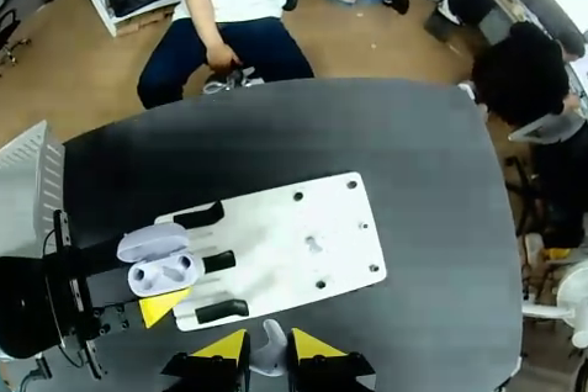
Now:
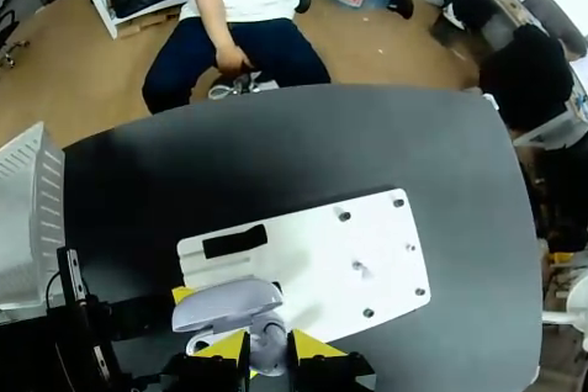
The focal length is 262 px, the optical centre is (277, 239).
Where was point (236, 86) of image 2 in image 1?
[229, 82]
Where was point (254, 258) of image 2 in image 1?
[217, 232]
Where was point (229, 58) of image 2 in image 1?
[219, 56]
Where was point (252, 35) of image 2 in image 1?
[240, 33]
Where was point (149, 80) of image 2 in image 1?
[144, 78]
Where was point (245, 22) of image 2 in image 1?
[234, 22]
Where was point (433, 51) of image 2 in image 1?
[427, 45]
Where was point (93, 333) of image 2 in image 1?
[73, 269]
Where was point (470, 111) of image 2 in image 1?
[440, 101]
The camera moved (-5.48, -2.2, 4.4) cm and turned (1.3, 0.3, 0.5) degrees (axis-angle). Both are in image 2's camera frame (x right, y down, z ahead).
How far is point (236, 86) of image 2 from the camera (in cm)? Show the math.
In image 1: (229, 82)
Lens distortion: too large to triangulate
Depth ~ 105.4 cm
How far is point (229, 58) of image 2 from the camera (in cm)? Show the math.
In image 1: (219, 56)
Lens distortion: too large to triangulate
Depth ~ 70.6 cm
